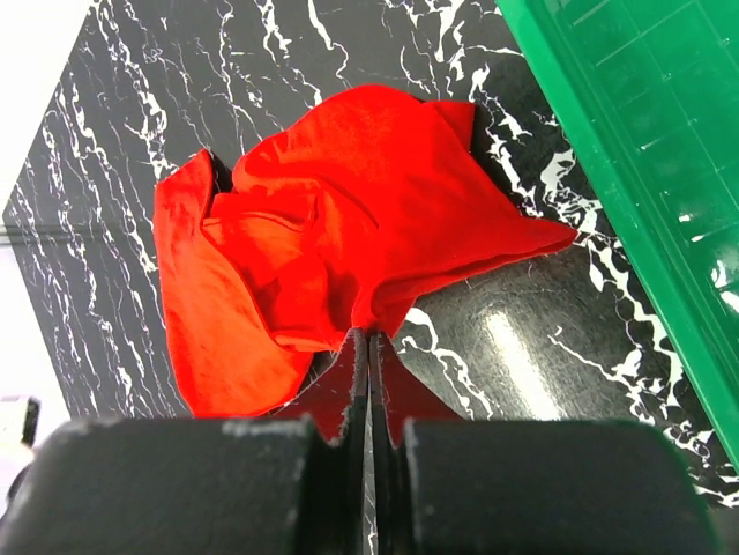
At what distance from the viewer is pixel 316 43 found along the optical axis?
1.181ft

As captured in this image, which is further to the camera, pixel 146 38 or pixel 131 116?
pixel 131 116

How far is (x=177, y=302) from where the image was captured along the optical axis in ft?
1.456

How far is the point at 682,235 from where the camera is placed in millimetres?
236

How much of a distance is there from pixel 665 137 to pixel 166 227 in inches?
16.90

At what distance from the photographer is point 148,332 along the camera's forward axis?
0.573 meters

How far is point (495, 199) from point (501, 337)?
0.303 feet

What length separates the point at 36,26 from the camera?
549 millimetres

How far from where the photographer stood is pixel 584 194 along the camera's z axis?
10.33 inches

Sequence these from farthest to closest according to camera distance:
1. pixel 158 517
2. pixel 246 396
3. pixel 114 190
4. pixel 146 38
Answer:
pixel 114 190, pixel 146 38, pixel 246 396, pixel 158 517

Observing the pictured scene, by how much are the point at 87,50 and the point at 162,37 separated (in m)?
0.175

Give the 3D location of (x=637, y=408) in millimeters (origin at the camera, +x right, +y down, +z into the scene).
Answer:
(153, 73, 260)

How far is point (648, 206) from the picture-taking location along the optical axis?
0.211 metres

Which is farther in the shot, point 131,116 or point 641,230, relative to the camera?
point 131,116

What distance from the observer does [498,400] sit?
0.310m

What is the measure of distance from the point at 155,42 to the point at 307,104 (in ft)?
0.792

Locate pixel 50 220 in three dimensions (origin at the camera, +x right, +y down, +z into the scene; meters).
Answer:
(-0.510, -0.098, 0.704)

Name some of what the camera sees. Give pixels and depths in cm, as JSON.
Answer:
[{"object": "green plastic tray", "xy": [647, 139], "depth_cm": 24.0}]
